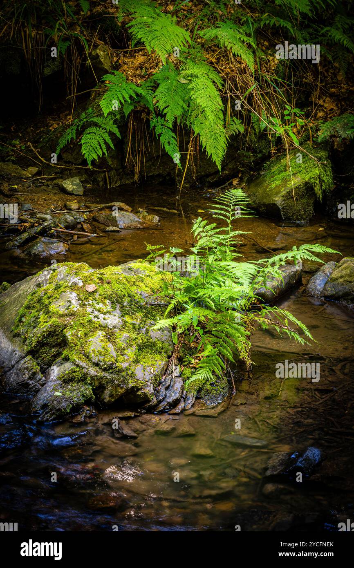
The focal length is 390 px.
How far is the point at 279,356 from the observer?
10.5ft

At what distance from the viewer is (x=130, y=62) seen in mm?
6859

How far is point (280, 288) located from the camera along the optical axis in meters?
4.16

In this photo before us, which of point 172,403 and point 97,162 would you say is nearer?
point 172,403

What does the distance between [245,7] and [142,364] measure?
23.0ft

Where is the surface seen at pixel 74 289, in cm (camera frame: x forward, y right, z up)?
(302, -80, -4)

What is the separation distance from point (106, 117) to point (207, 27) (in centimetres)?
222

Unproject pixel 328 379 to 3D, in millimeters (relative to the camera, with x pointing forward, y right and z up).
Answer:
(2910, 1140, -720)

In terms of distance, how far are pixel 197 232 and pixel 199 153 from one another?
412 centimetres

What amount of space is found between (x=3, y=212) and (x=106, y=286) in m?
3.10

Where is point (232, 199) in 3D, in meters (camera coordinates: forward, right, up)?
(3.40, 0.49, 0.75)

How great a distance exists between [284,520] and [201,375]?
943 millimetres

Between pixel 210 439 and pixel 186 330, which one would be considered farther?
pixel 186 330

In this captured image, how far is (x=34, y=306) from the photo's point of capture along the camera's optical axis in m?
3.02

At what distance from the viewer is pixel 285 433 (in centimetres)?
242

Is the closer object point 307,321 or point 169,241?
point 307,321

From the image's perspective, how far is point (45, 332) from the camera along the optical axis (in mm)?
2781

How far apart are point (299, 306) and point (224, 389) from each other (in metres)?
1.58

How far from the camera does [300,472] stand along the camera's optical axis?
6.97 feet

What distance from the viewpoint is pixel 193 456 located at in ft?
7.51

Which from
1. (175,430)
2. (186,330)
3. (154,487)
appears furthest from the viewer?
(186,330)

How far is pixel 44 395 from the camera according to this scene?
8.25 feet

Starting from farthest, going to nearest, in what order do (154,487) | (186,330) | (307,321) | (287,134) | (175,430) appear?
1. (287,134)
2. (307,321)
3. (186,330)
4. (175,430)
5. (154,487)
